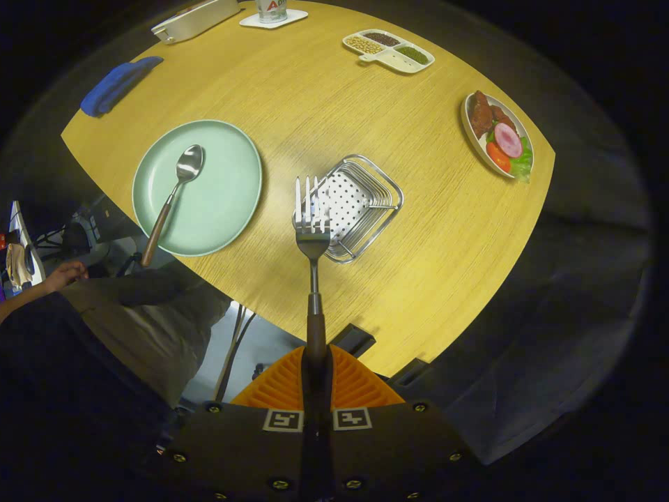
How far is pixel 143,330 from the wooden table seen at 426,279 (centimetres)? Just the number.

51.0

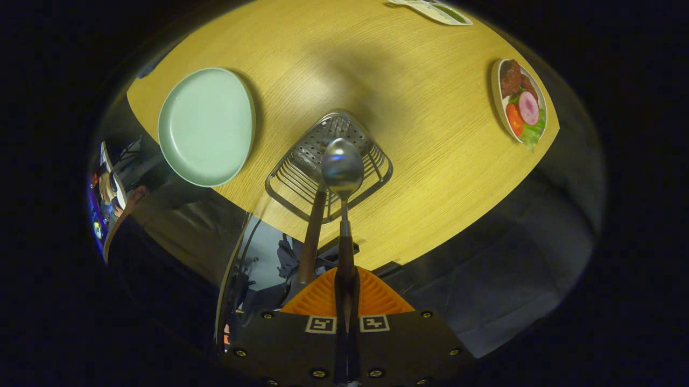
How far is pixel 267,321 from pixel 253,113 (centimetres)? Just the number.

22.3

